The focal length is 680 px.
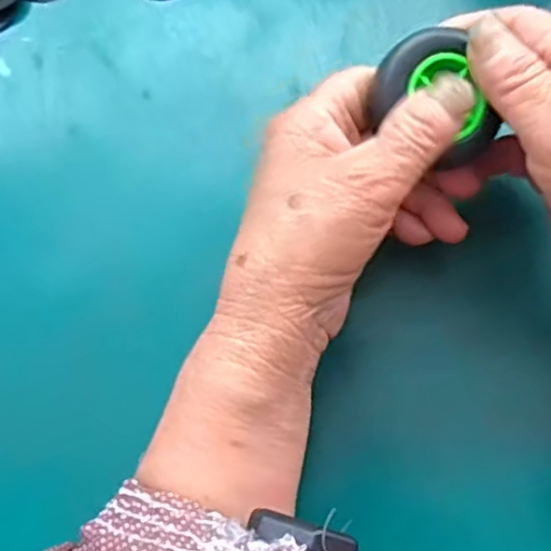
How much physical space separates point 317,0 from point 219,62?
0.186 ft

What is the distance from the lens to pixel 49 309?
0.313 m

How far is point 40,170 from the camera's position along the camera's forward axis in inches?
13.04

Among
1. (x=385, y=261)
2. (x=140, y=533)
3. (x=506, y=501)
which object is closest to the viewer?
(x=140, y=533)

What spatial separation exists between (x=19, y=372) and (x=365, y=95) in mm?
189

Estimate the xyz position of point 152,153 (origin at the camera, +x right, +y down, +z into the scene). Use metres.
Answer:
(-0.056, -0.056, 0.331)

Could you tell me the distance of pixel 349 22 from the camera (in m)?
0.340

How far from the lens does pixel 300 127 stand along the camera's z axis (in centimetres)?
24.6

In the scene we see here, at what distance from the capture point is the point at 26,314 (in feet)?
1.027

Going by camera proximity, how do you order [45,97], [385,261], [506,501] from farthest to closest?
1. [45,97]
2. [385,261]
3. [506,501]

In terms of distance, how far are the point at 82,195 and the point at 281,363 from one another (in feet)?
0.484

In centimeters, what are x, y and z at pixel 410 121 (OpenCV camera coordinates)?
(4.7, -5.2, 23.6)

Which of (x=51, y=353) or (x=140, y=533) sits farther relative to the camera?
(x=51, y=353)

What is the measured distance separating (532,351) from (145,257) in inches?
7.08

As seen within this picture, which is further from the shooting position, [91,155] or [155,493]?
[91,155]

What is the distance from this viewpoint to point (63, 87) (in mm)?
344

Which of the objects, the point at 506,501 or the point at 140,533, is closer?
the point at 140,533

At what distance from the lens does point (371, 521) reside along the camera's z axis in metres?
0.272

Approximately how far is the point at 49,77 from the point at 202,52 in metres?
0.073

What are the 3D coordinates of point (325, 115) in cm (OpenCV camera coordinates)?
(1.9, -5.6, 25.1)

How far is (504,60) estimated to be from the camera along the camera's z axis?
240 mm

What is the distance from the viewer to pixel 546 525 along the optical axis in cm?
26.5

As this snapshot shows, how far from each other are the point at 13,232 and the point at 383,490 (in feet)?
0.670
